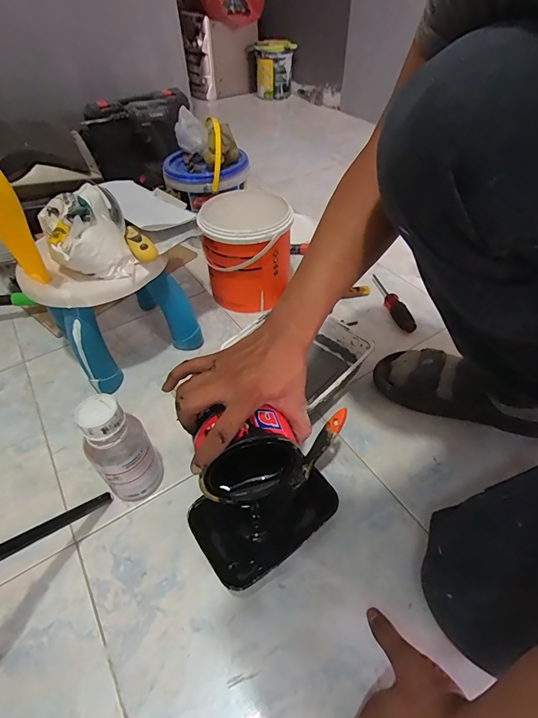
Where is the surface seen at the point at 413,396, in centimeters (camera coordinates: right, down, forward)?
(23.4, 6.0, 61.2)

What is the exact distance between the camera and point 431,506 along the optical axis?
52.1 centimetres

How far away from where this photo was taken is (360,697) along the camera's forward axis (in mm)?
387

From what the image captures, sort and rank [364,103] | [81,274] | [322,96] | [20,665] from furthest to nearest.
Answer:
1. [322,96]
2. [364,103]
3. [81,274]
4. [20,665]

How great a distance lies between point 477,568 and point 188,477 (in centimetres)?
37.4

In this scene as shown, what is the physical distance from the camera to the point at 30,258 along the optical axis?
20.86 inches

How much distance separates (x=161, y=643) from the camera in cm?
42.2

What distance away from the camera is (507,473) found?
542 millimetres

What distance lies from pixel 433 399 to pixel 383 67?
1.614m

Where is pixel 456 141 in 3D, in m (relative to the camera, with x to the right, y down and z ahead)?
(0.124, -0.143, 0.249)

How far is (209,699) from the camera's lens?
0.388 meters

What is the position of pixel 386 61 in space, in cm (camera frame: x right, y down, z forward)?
(48.5, -122.6, 155.4)

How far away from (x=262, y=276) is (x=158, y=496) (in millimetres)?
444

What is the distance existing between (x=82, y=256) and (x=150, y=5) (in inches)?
41.09

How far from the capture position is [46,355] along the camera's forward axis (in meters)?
0.735

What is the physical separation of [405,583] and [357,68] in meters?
1.879

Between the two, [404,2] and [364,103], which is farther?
[364,103]

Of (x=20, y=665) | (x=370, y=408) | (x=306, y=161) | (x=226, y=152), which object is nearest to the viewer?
(x=20, y=665)

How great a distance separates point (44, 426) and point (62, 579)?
0.808 feet

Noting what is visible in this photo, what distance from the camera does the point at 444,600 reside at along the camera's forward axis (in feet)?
1.180

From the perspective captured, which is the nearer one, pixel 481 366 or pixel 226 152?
pixel 481 366

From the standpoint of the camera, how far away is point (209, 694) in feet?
1.281

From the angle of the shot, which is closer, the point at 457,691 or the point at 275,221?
the point at 457,691
